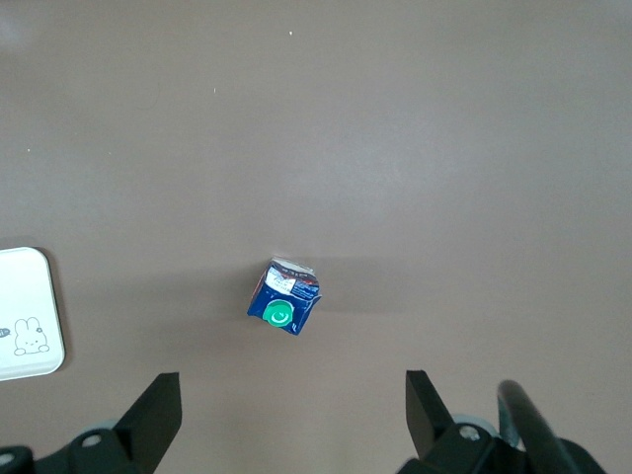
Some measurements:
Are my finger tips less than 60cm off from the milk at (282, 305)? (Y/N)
Y
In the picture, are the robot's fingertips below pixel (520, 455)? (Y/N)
N
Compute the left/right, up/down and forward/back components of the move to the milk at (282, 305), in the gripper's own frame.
left by 2.8cm, down by 5.2cm, forward by 28.1cm
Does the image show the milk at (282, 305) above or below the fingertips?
above
